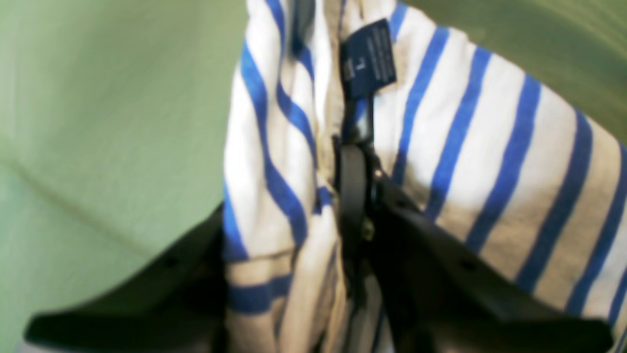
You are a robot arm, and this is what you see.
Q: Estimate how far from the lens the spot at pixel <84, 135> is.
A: 167 mm
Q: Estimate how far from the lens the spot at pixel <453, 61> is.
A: 119 mm
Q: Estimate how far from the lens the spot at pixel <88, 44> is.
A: 171 mm
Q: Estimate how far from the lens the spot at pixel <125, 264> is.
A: 162 mm
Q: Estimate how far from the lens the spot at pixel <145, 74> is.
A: 169 mm
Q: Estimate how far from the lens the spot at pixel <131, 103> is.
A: 168 mm
